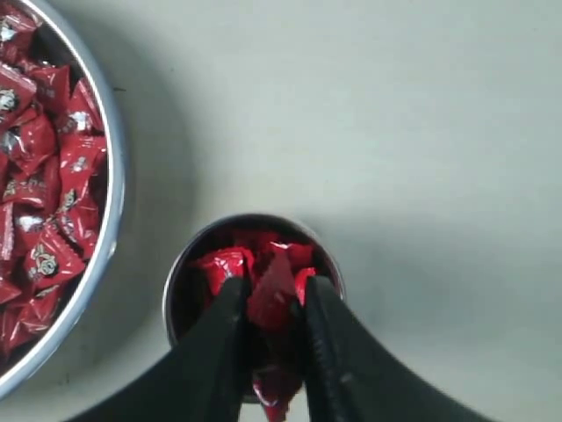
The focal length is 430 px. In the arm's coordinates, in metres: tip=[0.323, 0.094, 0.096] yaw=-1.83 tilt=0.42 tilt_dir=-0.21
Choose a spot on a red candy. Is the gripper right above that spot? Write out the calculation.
Red candy: pixel (51, 264)
Where the gripper would land: (277, 307)
Gap right in the image ≈ -0.110 m
Gap up in the image ≈ 0.002 m
Image right, in the arm's axes = (cos(yaw), sin(yaw)) = (cos(-1.83), sin(-1.83)) = (-0.256, -0.967)
Image up, in the arm's axes = (-sin(yaw), cos(yaw)) = (0.967, -0.256)
Move = gap right × image right + gap up × image up = -0.110 × (-0.256, -0.967) + 0.002 × (0.967, -0.256) = (0.030, 0.106) m
Target = tip + move = (0.323, 0.094) + (0.030, 0.106) = (0.353, 0.200) m
Distance to move = √(0.030² + 0.106²) = 0.110 m
Lined up (within 0.02 m)? 0.110 ≥ 0.02, so no
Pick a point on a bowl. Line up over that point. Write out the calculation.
Bowl: pixel (65, 47)
Where the gripper would land: (277, 307)
Gap right in the image ≈ -0.107 m
Gap up in the image ≈ 0.107 m
Image right, in the arm's axes = (cos(yaw), sin(yaw)) = (cos(-1.83), sin(-1.83)) = (-0.256, -0.967)
Image up, in the arm's axes = (-sin(yaw), cos(yaw)) = (0.967, -0.256)
Move = gap right × image right + gap up × image up = -0.107 × (-0.256, -0.967) + 0.107 × (0.967, -0.256) = (0.131, 0.076) m
Target = tip + move = (0.323, 0.094) + (0.131, 0.076) = (0.454, 0.170) m
Distance to move = √(0.131² + 0.076²) = 0.151 m
Lined up already (within 0.02 m)? 0.151 ≥ 0.02, so no
